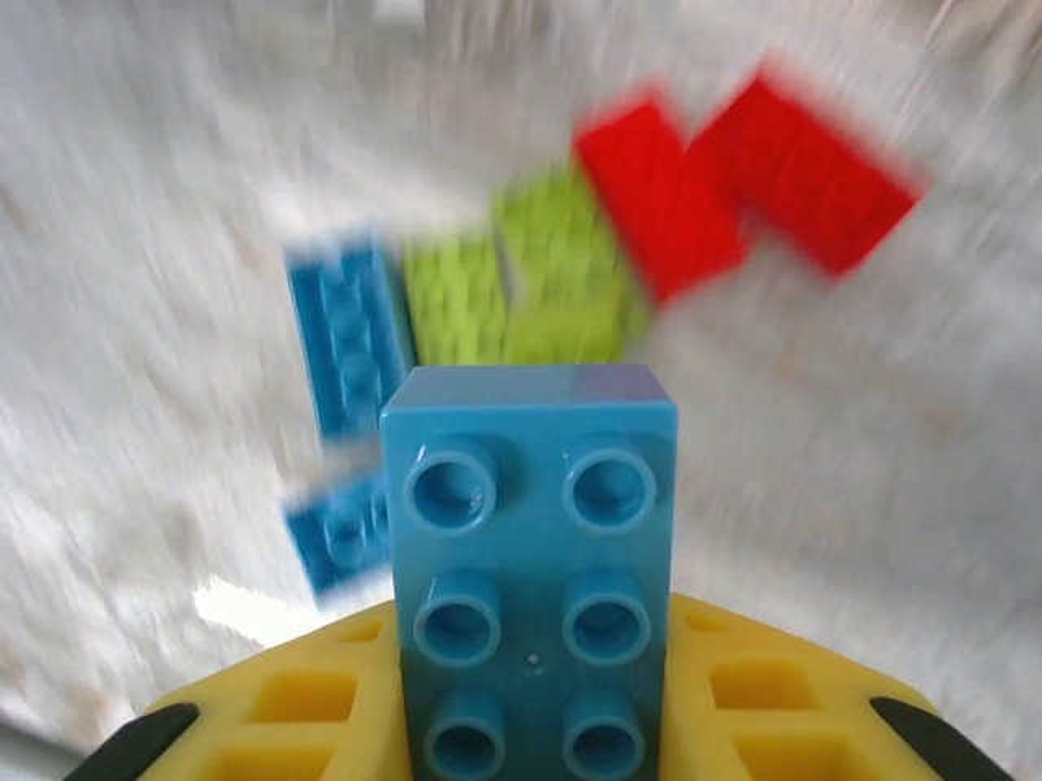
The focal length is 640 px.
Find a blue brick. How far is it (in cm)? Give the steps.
Pixel: (529, 472)
Endpoints: (393, 572), (668, 572)
Size in the image = 668 - 393 = 275 px
Actual size ≈ 3.0 cm
Distance from the camera = focal length · actual size / size in the image = 640 · 3.0 / 275 = 7.0 cm
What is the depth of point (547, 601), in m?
0.069
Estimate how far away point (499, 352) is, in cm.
20.6
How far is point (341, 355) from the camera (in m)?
0.200
